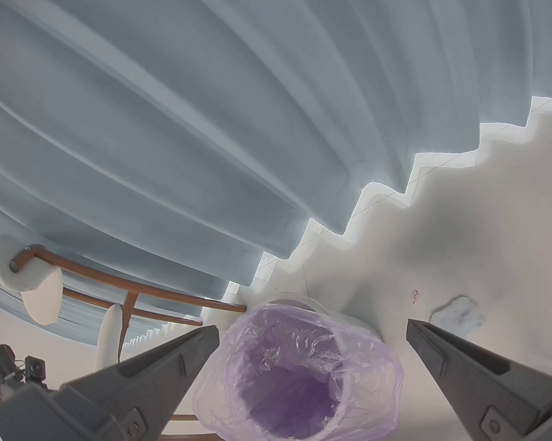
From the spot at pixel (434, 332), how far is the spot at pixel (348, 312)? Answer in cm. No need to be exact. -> 45 cm
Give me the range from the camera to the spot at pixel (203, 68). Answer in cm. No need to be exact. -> 28 cm
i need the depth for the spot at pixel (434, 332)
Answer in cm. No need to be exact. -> 6 cm
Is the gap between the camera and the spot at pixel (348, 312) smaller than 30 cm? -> no
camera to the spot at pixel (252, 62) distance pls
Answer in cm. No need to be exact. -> 29 cm
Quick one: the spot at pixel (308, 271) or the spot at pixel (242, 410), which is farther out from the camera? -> the spot at pixel (308, 271)
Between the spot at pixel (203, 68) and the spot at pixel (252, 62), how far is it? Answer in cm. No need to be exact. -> 8 cm
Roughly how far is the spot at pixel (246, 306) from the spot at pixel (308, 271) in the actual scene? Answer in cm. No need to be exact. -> 28 cm
